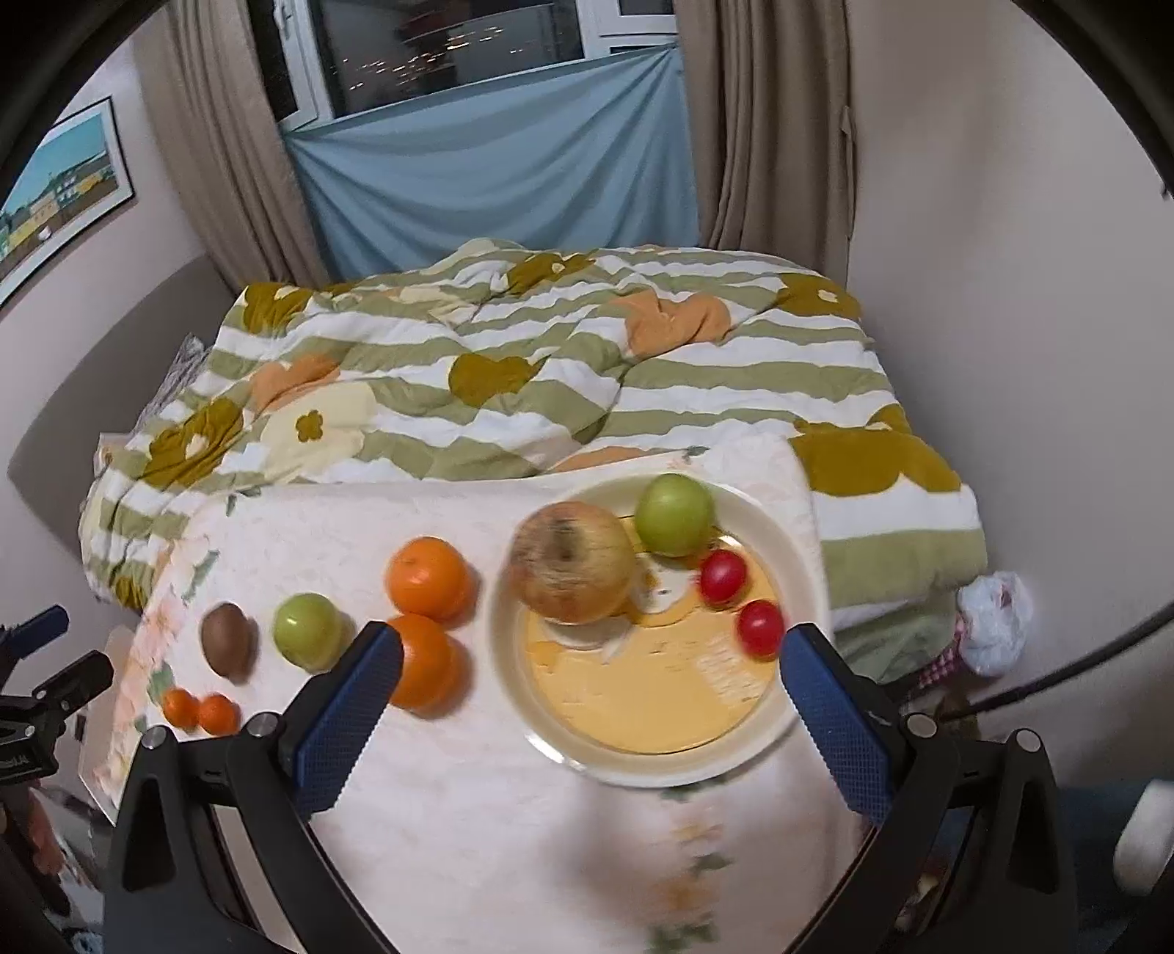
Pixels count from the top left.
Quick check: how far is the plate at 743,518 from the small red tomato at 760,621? 3.0 inches
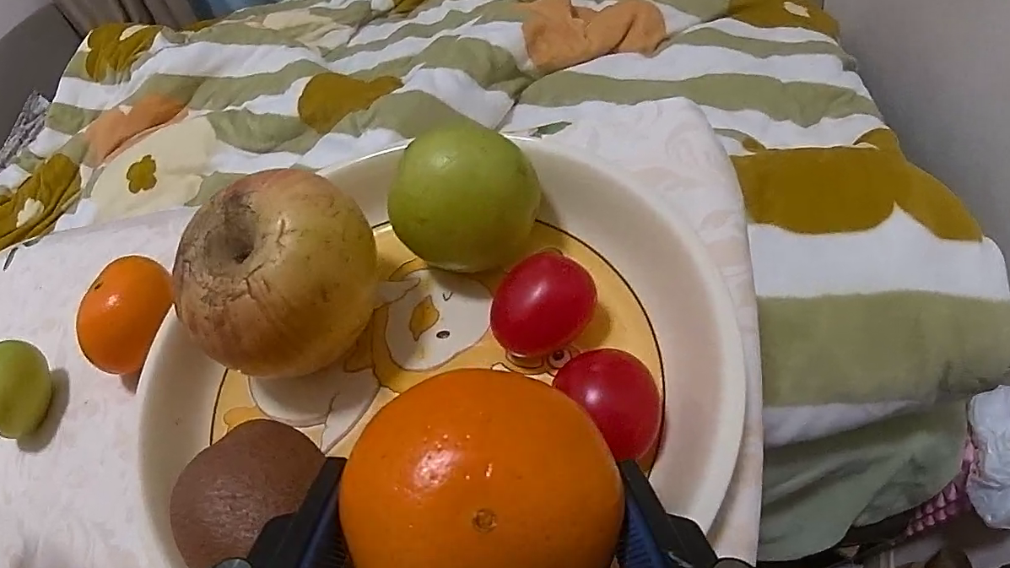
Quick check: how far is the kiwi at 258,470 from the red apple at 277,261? 2.3 inches
